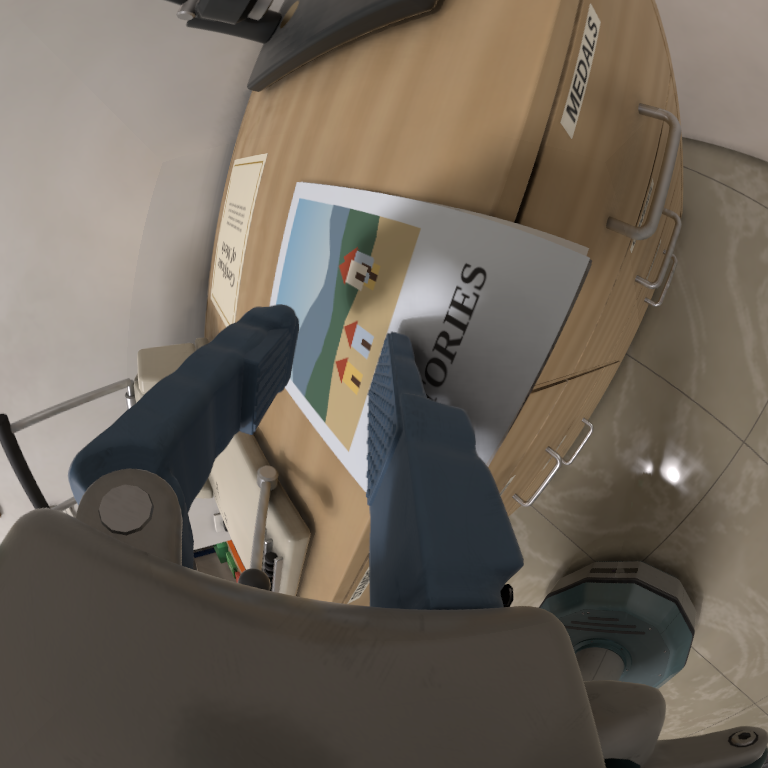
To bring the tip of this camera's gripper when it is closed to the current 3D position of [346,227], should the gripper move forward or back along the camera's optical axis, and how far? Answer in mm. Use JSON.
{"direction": "forward", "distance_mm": 21}

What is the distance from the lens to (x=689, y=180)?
43.9cm

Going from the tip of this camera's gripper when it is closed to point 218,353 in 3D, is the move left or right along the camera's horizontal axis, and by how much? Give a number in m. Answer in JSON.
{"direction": "left", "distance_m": 0.043}

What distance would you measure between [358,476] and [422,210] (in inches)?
5.55

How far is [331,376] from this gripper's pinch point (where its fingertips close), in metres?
0.054

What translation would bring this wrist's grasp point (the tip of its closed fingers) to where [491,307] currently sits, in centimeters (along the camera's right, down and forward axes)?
(4.1, -1.7, -3.6)

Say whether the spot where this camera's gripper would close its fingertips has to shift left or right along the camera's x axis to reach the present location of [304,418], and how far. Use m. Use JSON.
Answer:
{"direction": "left", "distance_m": 0.053}

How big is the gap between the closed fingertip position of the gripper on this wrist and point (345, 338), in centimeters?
3.9

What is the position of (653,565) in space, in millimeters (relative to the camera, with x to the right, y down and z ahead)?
(758, 510, 598)

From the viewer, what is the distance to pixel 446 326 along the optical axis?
0.409 ft

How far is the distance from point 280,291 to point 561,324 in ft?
0.666

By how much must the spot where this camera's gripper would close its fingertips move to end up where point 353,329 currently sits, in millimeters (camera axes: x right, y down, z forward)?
(-12, -19, 25)

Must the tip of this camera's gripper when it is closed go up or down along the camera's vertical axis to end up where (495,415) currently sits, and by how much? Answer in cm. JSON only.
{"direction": "down", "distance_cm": 2.1}

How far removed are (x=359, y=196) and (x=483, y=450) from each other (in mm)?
139

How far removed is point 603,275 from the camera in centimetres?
22.7

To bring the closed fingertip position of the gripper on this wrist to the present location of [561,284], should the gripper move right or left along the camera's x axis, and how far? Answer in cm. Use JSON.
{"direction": "right", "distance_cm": 5.8}

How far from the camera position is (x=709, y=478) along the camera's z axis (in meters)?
0.499

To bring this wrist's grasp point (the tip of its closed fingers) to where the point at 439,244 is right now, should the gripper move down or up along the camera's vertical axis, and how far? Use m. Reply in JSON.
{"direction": "up", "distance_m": 0.046}

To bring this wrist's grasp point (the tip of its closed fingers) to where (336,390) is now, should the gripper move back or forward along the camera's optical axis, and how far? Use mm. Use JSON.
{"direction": "forward", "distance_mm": 44}

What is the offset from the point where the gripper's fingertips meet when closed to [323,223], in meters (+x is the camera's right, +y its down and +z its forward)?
(-0.034, -0.089, 0.038)
